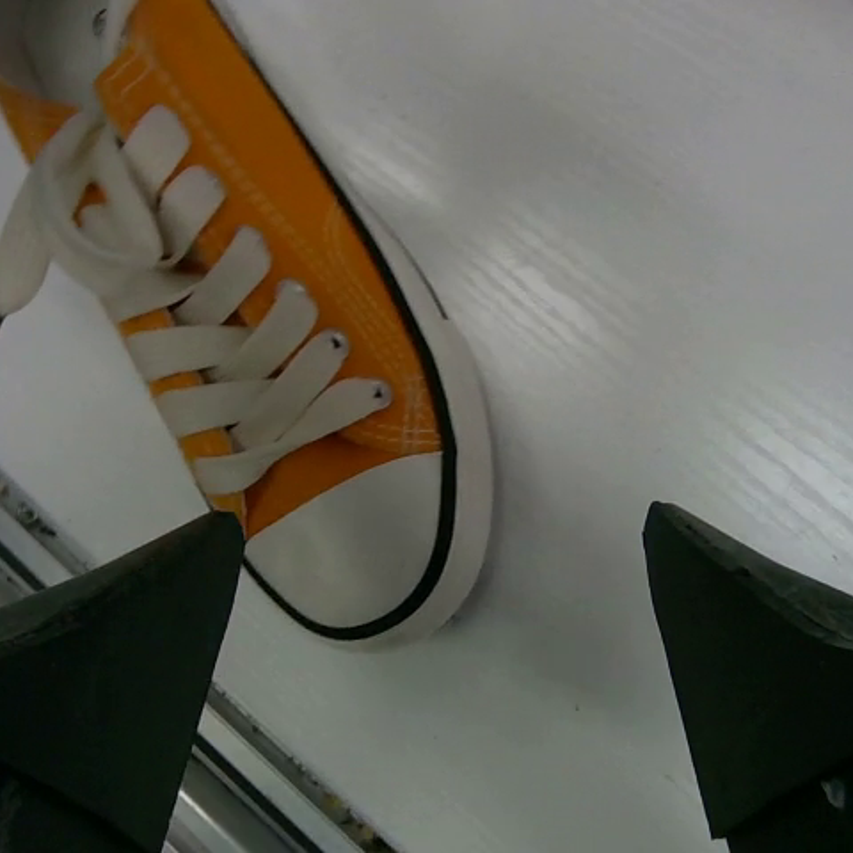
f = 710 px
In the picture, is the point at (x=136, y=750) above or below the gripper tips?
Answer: Below
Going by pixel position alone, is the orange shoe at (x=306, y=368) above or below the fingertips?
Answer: Above
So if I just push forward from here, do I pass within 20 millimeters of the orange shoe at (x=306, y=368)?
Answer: No
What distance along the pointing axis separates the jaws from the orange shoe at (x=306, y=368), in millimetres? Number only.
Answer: 50
